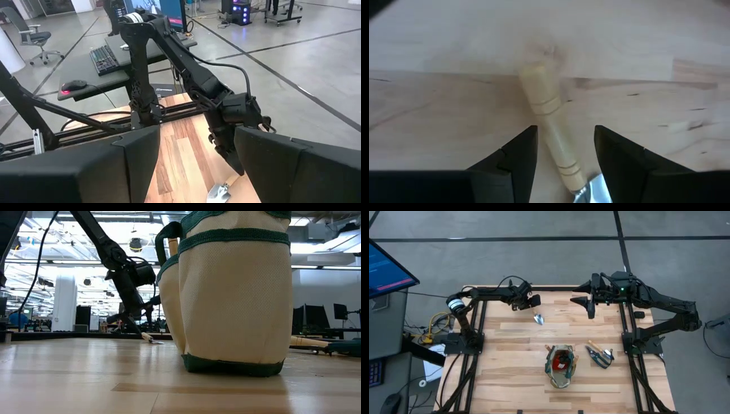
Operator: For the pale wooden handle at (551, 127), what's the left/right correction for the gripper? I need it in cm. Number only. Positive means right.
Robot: -1
